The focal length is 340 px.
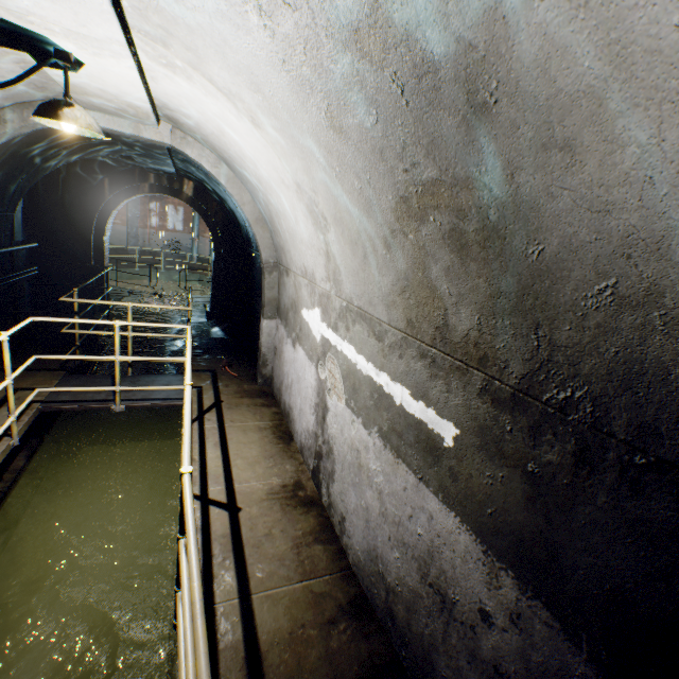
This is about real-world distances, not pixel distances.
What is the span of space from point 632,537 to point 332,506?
107 inches

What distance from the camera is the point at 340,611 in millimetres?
2660

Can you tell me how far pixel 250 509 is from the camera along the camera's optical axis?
347 cm

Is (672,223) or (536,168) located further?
(536,168)

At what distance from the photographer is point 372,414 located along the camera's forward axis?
2764 millimetres

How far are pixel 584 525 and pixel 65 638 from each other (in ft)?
13.9

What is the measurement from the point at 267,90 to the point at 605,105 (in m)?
1.88

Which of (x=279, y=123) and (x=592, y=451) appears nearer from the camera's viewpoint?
(x=592, y=451)

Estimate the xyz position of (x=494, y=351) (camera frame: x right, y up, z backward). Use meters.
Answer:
(0.73, -0.06, -1.60)

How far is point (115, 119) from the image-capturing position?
427 cm

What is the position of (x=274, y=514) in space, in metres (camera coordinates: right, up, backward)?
(-0.67, -1.78, -3.47)

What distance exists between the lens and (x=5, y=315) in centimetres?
644

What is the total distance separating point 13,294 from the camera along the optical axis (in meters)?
6.64

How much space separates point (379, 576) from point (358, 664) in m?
0.53

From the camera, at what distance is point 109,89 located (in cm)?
322

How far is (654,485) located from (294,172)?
2.89 metres

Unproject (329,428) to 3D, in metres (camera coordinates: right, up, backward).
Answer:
(-0.11, -0.95, -3.62)

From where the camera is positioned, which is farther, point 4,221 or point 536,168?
point 4,221

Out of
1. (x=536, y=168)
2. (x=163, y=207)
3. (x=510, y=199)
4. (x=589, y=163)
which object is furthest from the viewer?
(x=163, y=207)

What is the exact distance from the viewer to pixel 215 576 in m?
2.76

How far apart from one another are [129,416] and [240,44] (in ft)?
21.0

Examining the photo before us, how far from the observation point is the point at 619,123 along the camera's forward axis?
0.83 m

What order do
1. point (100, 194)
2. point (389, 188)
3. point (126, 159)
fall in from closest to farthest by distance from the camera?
point (389, 188), point (126, 159), point (100, 194)
